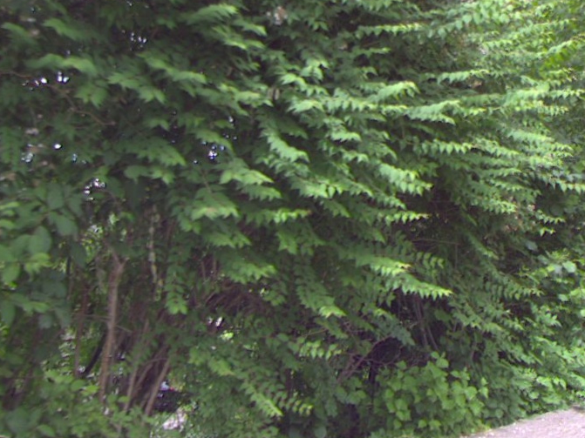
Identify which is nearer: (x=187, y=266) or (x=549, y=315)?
(x=187, y=266)

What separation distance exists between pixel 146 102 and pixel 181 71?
42 cm

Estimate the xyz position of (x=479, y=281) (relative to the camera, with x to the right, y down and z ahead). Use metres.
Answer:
(1.38, 0.46, 6.63)

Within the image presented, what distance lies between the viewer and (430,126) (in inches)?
208

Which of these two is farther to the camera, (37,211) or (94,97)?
(94,97)

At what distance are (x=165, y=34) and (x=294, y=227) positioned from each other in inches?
50.9

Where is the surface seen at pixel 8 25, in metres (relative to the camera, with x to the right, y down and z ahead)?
(-1.29, -0.84, 3.82)

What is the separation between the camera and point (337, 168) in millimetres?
4584

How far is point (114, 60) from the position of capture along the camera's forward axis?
14.1ft

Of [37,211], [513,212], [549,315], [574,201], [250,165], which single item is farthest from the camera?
[549,315]

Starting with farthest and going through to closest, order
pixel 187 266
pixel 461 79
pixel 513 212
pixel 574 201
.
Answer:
pixel 574 201, pixel 513 212, pixel 461 79, pixel 187 266

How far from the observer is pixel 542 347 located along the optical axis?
24.1 ft

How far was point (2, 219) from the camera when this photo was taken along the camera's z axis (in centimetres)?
394

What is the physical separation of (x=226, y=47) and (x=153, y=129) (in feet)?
1.81

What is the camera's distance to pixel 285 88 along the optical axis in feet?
14.5

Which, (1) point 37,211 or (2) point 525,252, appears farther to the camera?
(2) point 525,252

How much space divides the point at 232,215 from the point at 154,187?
429 mm

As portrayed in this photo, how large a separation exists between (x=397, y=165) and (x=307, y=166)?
49cm

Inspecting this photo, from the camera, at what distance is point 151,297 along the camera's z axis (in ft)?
18.7

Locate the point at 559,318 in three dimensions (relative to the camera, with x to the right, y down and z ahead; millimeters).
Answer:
(2149, 783, 7290)

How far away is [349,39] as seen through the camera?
4881mm

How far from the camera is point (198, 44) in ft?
14.7

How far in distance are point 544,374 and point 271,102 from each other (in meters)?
3.77
